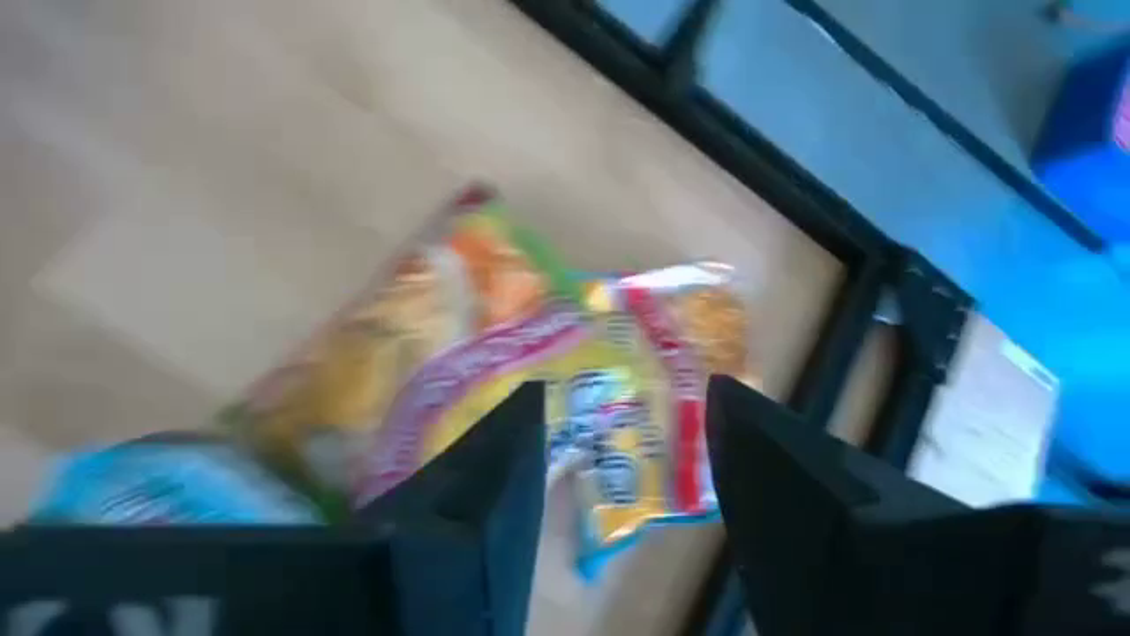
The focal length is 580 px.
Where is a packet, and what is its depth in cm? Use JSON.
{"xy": [668, 310], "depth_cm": 26.4}
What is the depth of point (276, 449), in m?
0.21
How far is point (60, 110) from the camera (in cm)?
23.8
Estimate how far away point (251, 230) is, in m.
0.25
